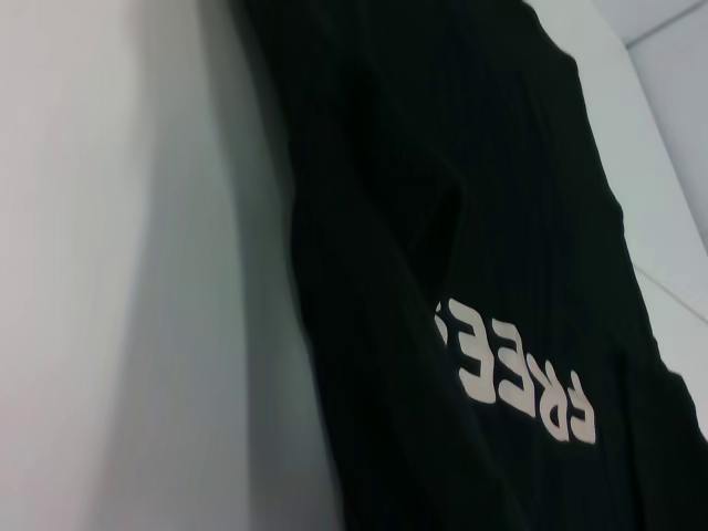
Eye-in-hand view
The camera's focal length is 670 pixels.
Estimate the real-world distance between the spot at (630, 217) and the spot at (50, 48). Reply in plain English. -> The straight-line distance between the spot at (630, 217) and the spot at (50, 48) is 62.3 cm.
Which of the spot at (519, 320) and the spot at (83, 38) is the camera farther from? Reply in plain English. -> Depth comparison of the spot at (519, 320) and the spot at (83, 38): the farther is the spot at (519, 320).
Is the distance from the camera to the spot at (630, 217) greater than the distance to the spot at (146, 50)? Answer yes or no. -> yes
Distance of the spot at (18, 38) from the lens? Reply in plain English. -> From the lens, the spot at (18, 38) is about 21.2 cm away.
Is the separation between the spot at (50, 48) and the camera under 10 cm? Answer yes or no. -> no
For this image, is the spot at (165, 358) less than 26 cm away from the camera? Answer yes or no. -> yes
